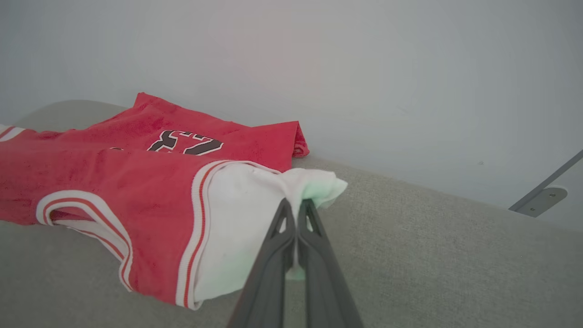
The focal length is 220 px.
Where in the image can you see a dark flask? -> not in frame
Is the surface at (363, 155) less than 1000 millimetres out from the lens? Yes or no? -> yes
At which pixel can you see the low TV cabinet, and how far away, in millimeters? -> low TV cabinet not visible
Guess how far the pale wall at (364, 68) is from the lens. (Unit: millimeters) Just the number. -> 331
